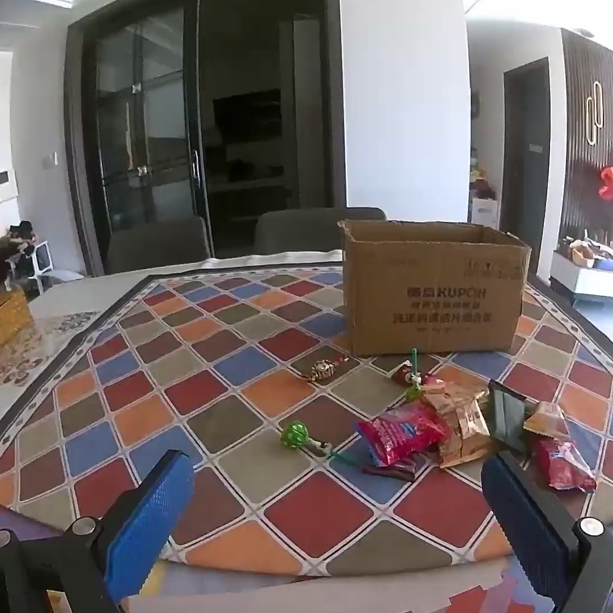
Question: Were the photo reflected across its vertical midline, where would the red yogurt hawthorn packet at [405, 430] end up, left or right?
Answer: left

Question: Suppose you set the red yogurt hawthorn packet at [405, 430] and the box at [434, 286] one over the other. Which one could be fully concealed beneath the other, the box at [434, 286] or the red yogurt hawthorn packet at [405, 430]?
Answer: the red yogurt hawthorn packet

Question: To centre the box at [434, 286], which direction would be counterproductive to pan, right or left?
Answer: left

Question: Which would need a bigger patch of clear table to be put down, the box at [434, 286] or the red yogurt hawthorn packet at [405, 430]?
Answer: the box

